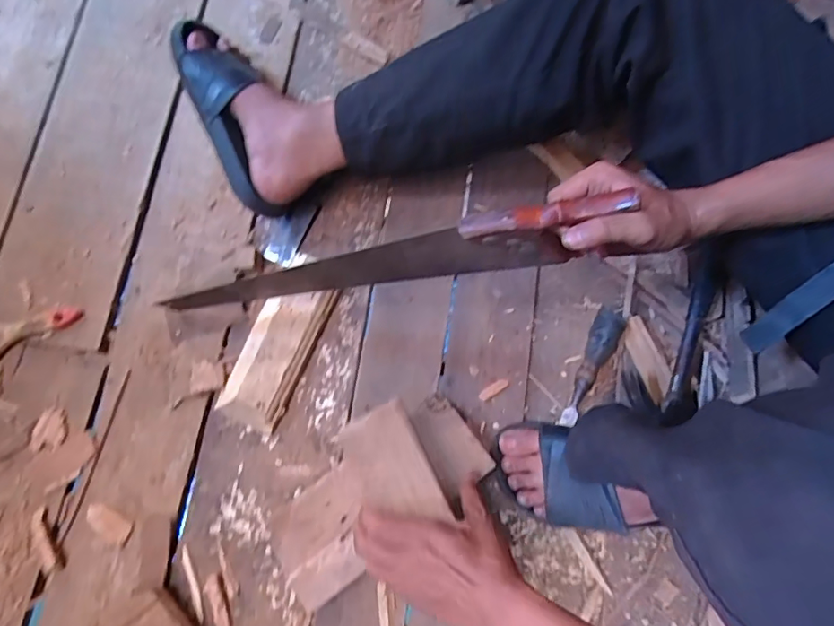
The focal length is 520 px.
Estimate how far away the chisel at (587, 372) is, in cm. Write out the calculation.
Endpoints: (616, 306), (567, 426)
Physical size ≈ 16.1 cm
Apparent size = √((616 - 567)² + (426 - 306)²) = 130 px
Distance from the camera = focal length × physical size / apparent size = 520 × 16.1 / 130 = 64.4 cm
